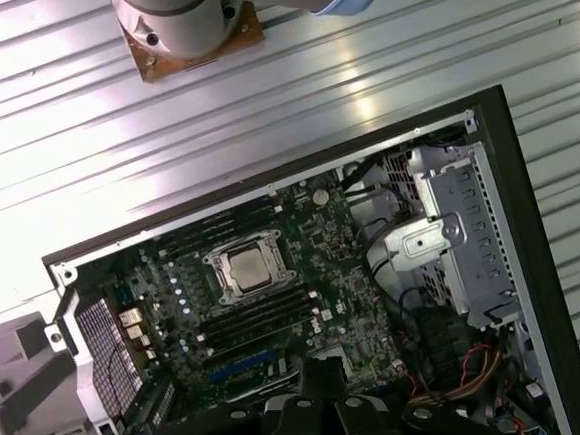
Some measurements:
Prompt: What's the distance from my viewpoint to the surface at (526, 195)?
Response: 14.2 inches

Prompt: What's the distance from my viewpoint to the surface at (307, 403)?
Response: 4.2 inches

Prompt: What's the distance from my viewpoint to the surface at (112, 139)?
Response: 19.6 inches

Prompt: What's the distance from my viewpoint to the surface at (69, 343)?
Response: 14.1 inches

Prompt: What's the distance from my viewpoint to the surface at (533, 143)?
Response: 20.9 inches

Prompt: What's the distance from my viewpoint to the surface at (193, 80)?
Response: 19.6 inches

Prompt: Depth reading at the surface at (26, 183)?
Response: 19.6 inches

